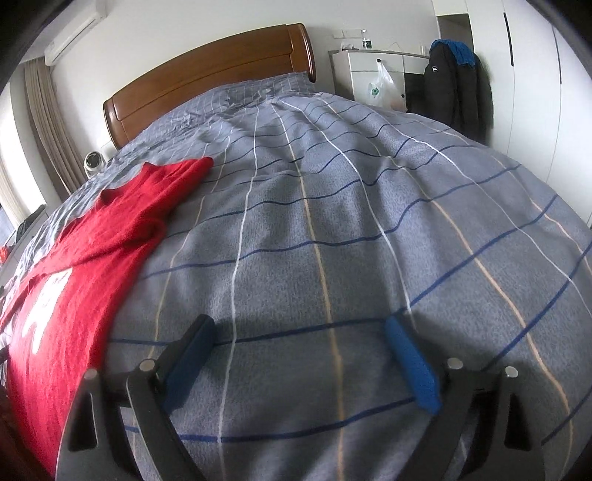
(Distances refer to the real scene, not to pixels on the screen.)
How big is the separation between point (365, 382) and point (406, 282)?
0.175ft

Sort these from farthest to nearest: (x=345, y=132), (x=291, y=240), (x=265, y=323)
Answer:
1. (x=345, y=132)
2. (x=291, y=240)
3. (x=265, y=323)

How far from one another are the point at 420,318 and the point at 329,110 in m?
0.355

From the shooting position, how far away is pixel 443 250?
0.350ft

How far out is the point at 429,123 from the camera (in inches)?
9.16

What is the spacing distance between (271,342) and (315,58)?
1.986 m

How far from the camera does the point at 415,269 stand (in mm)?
107

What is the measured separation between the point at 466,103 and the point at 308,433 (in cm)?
180.2

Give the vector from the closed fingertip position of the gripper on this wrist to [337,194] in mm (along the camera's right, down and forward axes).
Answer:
(28, -81, 37)

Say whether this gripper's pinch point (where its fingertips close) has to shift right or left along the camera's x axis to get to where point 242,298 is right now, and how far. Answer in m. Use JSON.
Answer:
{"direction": "left", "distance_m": 0.028}

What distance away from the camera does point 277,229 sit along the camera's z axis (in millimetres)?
146

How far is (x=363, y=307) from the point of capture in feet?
0.321

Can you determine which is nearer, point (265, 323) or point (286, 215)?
point (265, 323)

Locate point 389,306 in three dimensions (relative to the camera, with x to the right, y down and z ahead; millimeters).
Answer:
(41, 23, 96)

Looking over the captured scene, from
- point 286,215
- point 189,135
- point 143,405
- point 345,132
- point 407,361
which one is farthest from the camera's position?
point 189,135

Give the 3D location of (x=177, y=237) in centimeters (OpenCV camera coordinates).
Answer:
(-9.3, -1.3, 15.8)

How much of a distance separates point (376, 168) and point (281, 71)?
1.666 metres

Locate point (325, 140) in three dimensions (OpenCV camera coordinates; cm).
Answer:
(3.2, -13.5, 24.5)

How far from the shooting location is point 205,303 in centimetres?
10.8

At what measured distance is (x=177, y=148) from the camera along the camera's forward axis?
437 mm

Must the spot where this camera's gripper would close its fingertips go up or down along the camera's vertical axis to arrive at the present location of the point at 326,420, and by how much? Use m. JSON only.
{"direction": "down", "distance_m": 0.022}

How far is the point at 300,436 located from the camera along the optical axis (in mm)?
61

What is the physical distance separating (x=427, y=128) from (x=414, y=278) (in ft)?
0.734

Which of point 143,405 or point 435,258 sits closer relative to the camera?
point 143,405

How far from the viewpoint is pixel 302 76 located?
116.3 cm

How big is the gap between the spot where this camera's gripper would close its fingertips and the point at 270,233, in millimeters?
56

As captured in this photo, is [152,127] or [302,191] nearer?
[302,191]
